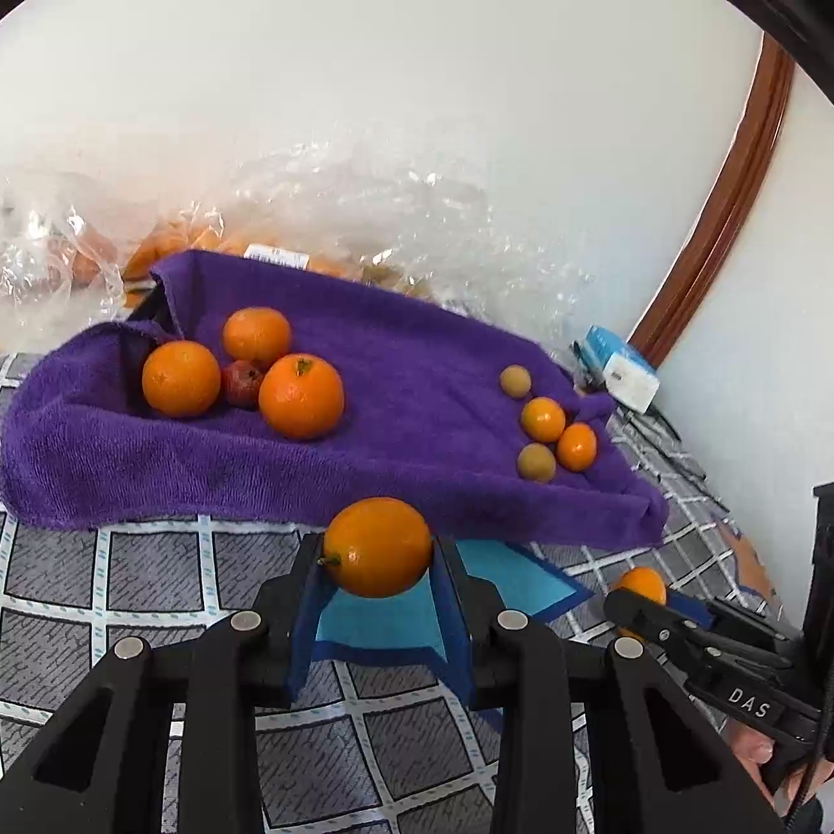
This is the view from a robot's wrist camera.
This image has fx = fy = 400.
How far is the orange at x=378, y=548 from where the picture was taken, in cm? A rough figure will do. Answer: 11 centimetres.
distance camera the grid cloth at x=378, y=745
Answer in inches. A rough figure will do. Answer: 4 inches.
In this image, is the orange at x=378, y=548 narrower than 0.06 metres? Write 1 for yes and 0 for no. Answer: 1
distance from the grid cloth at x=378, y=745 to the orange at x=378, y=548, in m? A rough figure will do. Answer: 0.07 metres.
